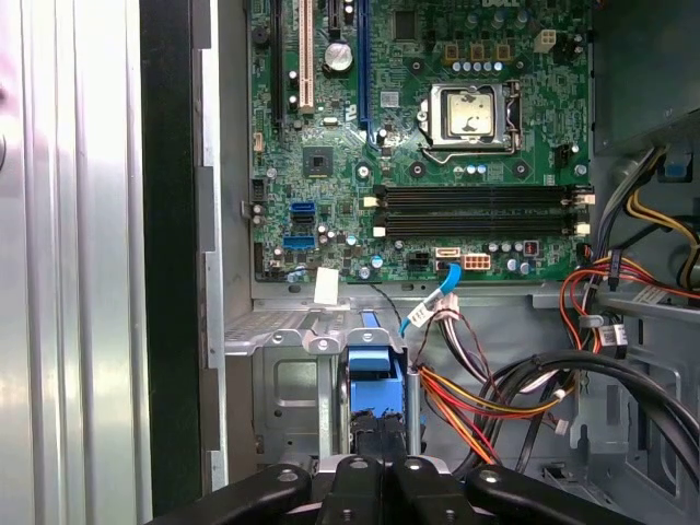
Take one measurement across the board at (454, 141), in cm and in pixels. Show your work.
Real size ≈ 24.3 cm
Edges: (254, 141), (587, 141)
Size in the image = 587 - 254 = 333 px
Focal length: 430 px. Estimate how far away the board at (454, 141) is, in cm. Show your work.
Distance = focal length * real size / size in the image = 430 * 24.3 / 333 = 31.4 cm
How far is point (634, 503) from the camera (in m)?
0.269
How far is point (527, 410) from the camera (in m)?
0.259
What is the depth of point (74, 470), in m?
0.333
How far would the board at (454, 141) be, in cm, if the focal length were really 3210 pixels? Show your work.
Distance = focal length * real size / size in the image = 3210 * 24.3 / 333 = 234.2 cm
